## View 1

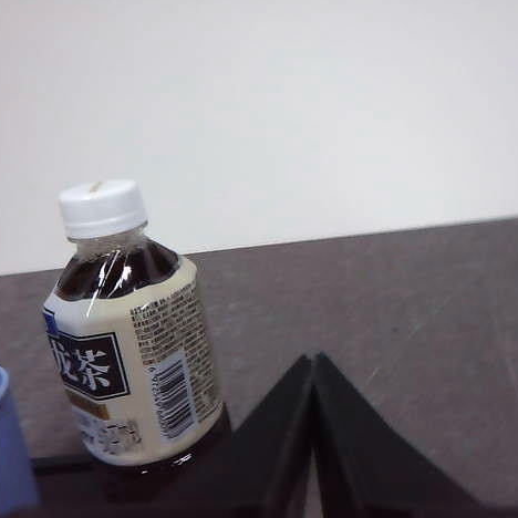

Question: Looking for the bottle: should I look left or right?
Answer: left

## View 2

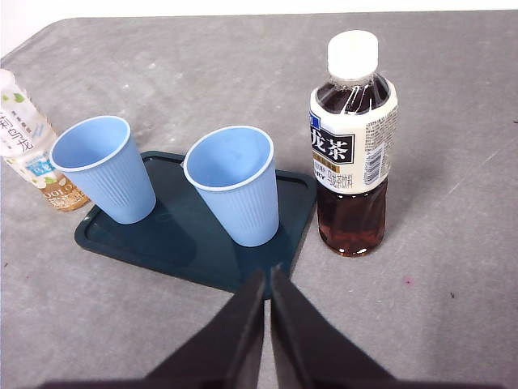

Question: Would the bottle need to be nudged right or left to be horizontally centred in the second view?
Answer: left

